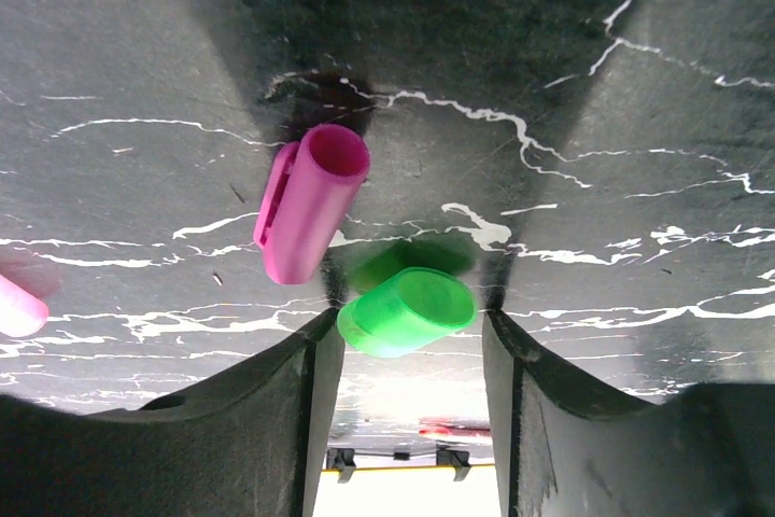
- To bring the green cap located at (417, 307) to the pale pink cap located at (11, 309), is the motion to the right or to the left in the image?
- Left
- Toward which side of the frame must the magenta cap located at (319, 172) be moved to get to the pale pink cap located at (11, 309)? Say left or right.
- Left
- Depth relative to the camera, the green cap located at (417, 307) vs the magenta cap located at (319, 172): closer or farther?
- Farther
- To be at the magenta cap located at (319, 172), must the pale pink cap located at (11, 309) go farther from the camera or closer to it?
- Closer
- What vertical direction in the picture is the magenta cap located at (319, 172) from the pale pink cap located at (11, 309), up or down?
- Up
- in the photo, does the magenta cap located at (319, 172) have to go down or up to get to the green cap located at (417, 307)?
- Down
